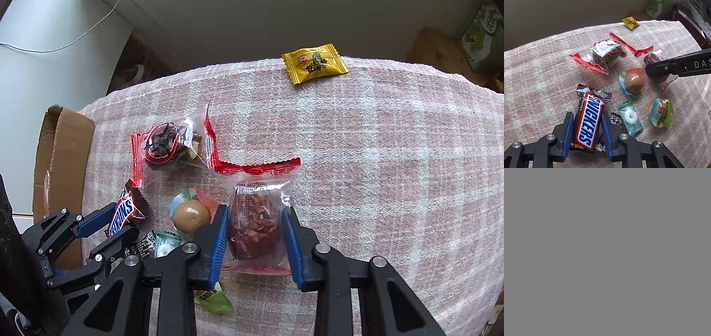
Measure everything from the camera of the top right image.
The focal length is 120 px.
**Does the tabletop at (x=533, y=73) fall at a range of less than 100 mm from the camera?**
no

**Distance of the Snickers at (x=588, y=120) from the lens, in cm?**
The camera is 10.6 cm from the Snickers at (x=588, y=120).

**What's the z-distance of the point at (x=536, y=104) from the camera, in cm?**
It's about 11.9 cm away.

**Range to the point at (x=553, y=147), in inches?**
Its depth is about 2.5 in.

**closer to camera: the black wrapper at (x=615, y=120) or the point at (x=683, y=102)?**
The black wrapper at (x=615, y=120) is closest.

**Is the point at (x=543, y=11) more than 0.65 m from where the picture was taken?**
no

